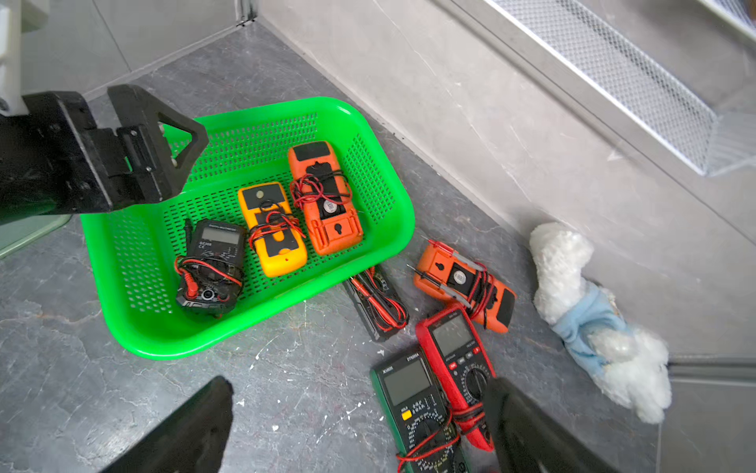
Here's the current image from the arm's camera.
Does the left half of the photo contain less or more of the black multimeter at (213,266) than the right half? more
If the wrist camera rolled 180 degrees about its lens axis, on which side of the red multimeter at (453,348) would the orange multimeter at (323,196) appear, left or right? right
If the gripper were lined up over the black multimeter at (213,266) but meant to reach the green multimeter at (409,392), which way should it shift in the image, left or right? right
